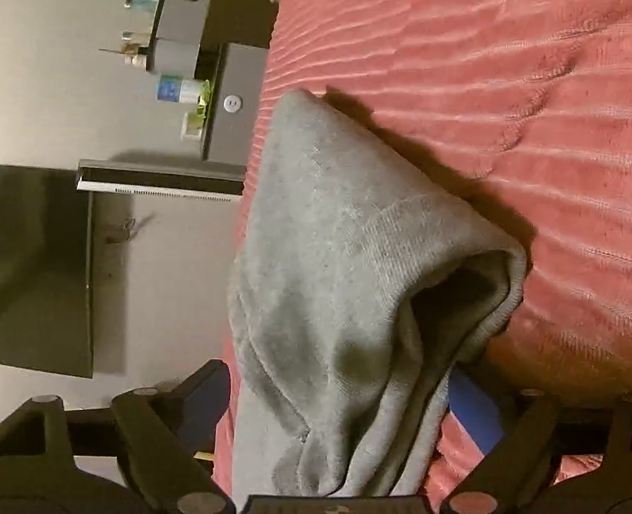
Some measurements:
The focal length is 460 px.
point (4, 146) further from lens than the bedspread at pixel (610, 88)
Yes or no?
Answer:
Yes.
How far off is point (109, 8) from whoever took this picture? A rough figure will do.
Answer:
166 cm.
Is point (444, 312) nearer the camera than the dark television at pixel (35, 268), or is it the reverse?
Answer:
Point (444, 312).
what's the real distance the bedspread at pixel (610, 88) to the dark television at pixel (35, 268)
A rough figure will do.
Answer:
232 cm.
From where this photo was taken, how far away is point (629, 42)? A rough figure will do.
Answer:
11 cm.
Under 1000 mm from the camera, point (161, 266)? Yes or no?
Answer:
No.
